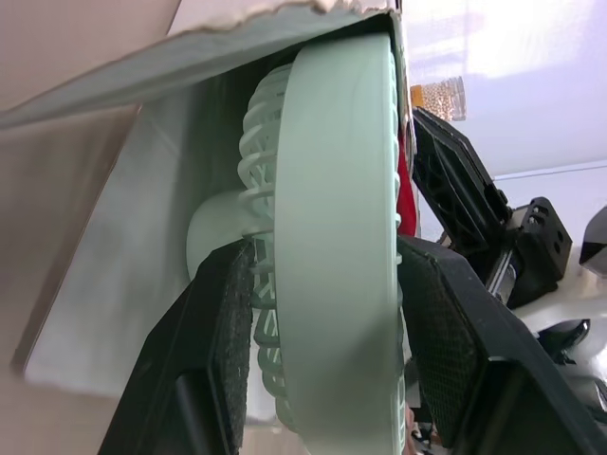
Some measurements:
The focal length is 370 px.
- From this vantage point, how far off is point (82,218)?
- 10.5 cm.
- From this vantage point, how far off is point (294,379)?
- 8.3 cm.
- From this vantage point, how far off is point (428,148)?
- 18.5 cm.
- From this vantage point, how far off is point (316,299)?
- 7.7 cm.
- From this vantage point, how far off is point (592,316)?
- 17.1 cm.
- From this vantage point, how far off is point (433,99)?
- 50.8 cm.
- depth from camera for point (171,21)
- 14.8 cm.
